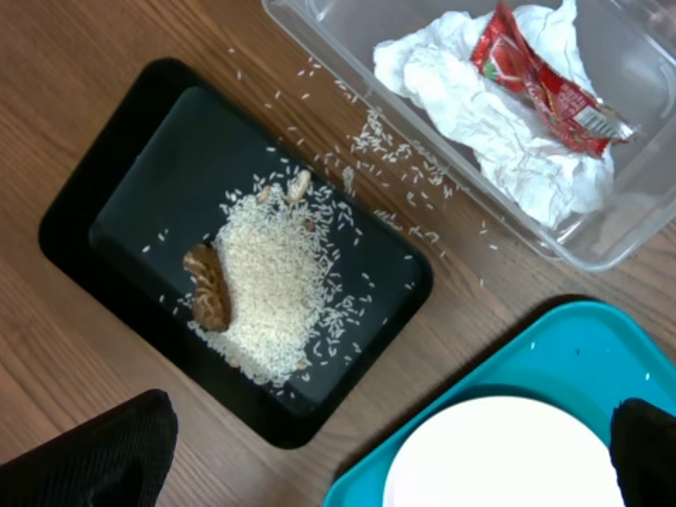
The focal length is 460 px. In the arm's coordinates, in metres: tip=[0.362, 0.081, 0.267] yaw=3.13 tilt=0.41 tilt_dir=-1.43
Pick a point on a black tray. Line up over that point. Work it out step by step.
Black tray: at (176, 152)
Where the gripper would land: (418, 282)
Offset right in the image ≈ -0.201 m
Offset up in the image ≈ 0.104 m
Image right, in the arm's axes = (cos(yaw), sin(yaw)) = (cos(3.13), sin(3.13)) = (-1.000, 0.012)
Image up, in the arm's axes = (-sin(yaw), cos(yaw)) = (-0.012, -1.000)
Move = offset right · image right + offset up · image up = -0.201 · (-1.000, 0.012) + 0.104 · (-0.012, -1.000) = (0.200, -0.106) m
New position = tip + move = (0.362, 0.081) + (0.200, -0.106) = (0.562, -0.025) m
Distance to move = √(0.200² + (-0.106)²) = 0.226 m
Lined up already (within 0.02 m)? 0.226 ≥ 0.02, so no
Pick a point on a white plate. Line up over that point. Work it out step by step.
White plate: at (502, 451)
Where the gripper would land: (418, 282)
Offset right in the image ≈ 0.068 m
Offset up in the image ≈ -0.132 m
Image right, in the arm's axes = (cos(yaw), sin(yaw)) = (cos(3.13), sin(3.13)) = (-1.000, 0.012)
Image up, in the arm's axes = (-sin(yaw), cos(yaw)) = (-0.012, -1.000)
Move = offset right · image right + offset up · image up = 0.068 · (-1.000, 0.012) + (-0.132) · (-0.012, -1.000) = (-0.066, 0.133) m
New position = tip + move = (0.362, 0.081) + (-0.066, 0.133) = (0.296, 0.214) m
Distance to move = √((-0.066)² + 0.133²) = 0.148 m
Lined up already (within 0.02 m)? 0.148 ≥ 0.02, so no
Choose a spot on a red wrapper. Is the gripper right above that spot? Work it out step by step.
Red wrapper: at (583, 121)
Where the gripper would land: (418, 282)
Offset right in the image ≈ 0.108 m
Offset up in the image ≈ 0.114 m
Image right, in the arm's axes = (cos(yaw), sin(yaw)) = (cos(3.13), sin(3.13)) = (-1.000, 0.012)
Image up, in the arm's axes = (-sin(yaw), cos(yaw)) = (-0.012, -1.000)
Move = offset right · image right + offset up · image up = 0.108 · (-1.000, 0.012) + 0.114 · (-0.012, -1.000) = (-0.109, -0.113) m
New position = tip + move = (0.362, 0.081) + (-0.109, -0.113) = (0.253, -0.032) m
Distance to move = √((-0.109)² + (-0.113)²) = 0.157 m
Lined up (within 0.02 m)? 0.157 ≥ 0.02, so no
